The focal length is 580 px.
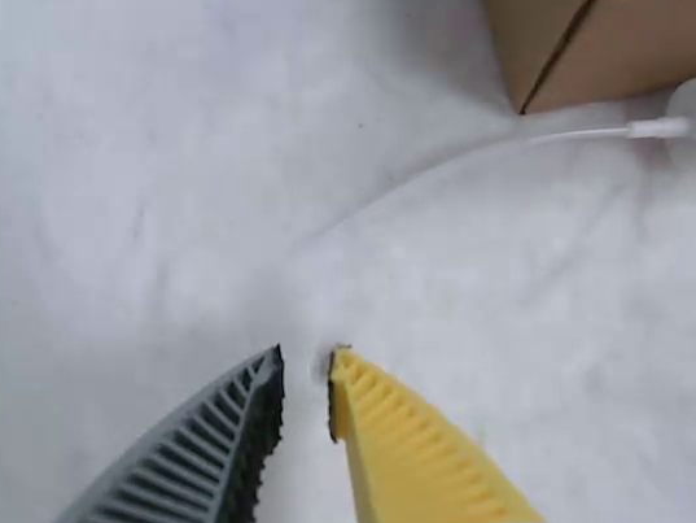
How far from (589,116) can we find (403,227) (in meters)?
0.07

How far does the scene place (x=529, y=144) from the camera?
0.571 feet

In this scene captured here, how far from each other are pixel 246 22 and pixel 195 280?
0.08 metres

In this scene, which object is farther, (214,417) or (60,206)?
(60,206)

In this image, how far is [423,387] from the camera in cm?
15.9

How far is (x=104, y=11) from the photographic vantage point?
0.609ft

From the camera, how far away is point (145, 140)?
175 mm

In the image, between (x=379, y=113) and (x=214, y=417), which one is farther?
(x=379, y=113)

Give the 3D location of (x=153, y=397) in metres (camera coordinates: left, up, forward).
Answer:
(0.053, -0.037, 0.157)

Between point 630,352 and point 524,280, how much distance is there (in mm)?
33

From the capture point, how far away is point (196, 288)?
16.5 centimetres

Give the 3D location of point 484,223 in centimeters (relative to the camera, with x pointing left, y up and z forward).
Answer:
(-3.9, 1.1, 17.0)

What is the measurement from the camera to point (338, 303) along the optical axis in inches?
6.45

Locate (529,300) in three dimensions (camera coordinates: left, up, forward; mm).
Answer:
(-50, -11, 165)

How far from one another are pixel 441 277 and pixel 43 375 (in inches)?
4.48

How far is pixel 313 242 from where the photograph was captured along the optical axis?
16.8cm

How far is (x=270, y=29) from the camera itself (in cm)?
18.4

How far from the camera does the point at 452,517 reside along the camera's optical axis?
8.7cm

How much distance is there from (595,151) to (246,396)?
12.4cm

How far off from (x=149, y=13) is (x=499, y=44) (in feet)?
0.36
